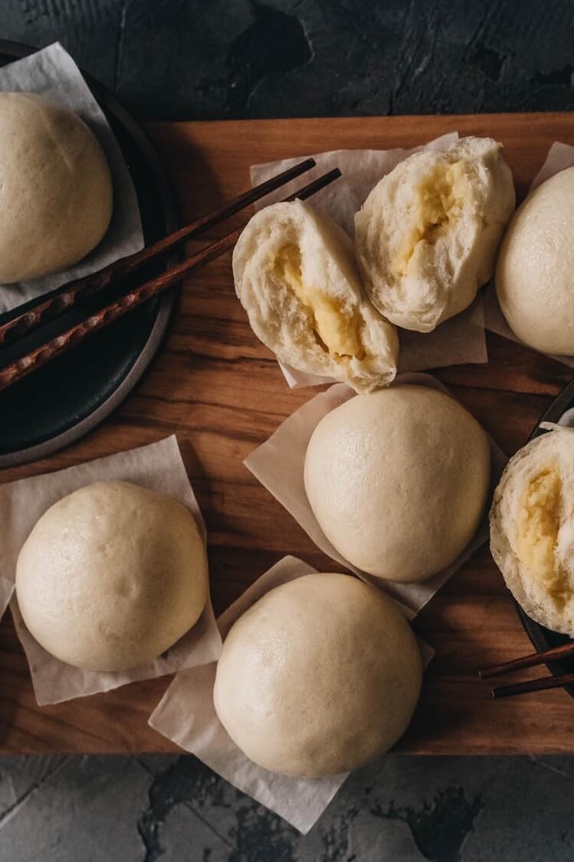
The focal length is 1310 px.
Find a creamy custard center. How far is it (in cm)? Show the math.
Position in the image: (542, 532)
Endpoints: (540, 470), (555, 600)
Size in pixels = √((555 − 540)² + (600 − 470)²) = 131 px
Actual size ≈ 5.3 cm
Distance from the camera = focal length × actual size / size in pixels = 1310 × 5.3 / 131 = 53.0 cm
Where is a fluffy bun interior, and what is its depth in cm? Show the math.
Position in the image: (434, 231)
Endpoints: (388, 317), (486, 138)
Size in pixels = √((486 − 388)² + (317 − 138)²) = 204 px
Actual size ≈ 8.4 cm
Distance from the camera = focal length × actual size / size in pixels = 1310 × 8.4 / 204 = 53.9 cm
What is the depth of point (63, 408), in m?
0.578
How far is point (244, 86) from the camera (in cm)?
61.2
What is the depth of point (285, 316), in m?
0.551
